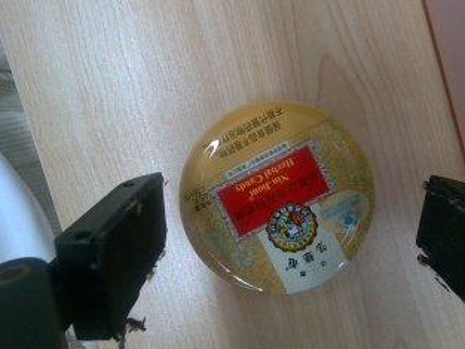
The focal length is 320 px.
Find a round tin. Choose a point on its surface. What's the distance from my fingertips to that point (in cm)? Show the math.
Where the fingertips would meet: at (285, 196), depth ~ 11.2 cm
Round tin: at (277, 199), depth ~ 11.5 cm
Ahead = object depth - fingertip depth = 11.5 - 11.2 = 0.3 cm
Right of the fingertips ~ -0.3 cm
Down from the fingertips ~ 0.1 cm
Straight-line distance = sqrt(ahead**2 + right**2 + down**2) = sqrt(0.3**2 + (-0.3)**2 + 0.1**2) = 0.4 cm
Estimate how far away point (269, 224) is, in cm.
11.6
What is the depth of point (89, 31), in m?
0.13
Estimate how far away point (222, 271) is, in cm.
11.6
